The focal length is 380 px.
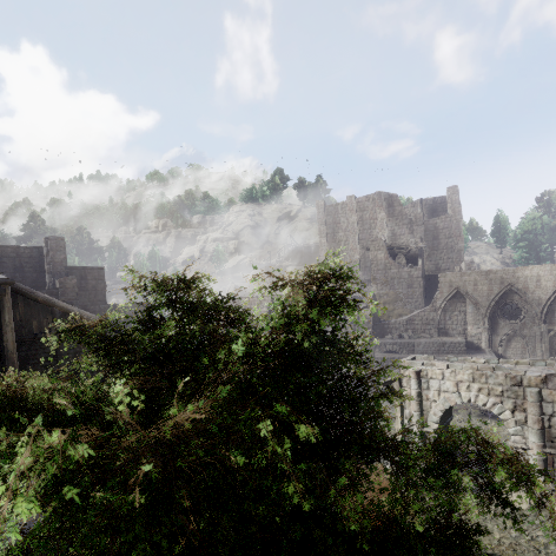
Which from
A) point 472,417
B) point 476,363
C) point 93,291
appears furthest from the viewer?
point 93,291

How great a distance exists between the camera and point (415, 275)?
45.8 meters

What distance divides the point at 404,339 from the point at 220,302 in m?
30.3

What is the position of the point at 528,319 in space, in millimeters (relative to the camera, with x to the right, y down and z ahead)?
(20773, 3575, 31414)

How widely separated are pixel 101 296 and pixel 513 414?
42033 mm

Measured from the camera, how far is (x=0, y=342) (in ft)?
57.8

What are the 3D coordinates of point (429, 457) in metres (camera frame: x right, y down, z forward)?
(1.74, 2.08, 4.25)

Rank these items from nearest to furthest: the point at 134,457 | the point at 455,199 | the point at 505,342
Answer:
the point at 134,457 → the point at 505,342 → the point at 455,199

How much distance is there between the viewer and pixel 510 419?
14.8 meters

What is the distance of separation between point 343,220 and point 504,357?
107 ft

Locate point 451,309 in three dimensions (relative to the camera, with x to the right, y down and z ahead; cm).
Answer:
(1596, 298, 3475)

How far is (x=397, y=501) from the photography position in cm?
400

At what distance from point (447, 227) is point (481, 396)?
4246 cm

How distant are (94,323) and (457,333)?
3396 centimetres

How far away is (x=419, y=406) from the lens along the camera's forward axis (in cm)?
1692

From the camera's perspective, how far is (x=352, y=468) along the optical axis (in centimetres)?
403

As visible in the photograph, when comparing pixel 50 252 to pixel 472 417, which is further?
pixel 50 252

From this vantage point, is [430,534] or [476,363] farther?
[476,363]

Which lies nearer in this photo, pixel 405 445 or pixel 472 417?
pixel 405 445

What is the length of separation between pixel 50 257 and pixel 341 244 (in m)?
39.9

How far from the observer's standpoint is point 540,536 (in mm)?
12011

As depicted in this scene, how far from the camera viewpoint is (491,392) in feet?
50.2

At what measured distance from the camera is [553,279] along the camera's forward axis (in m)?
30.3
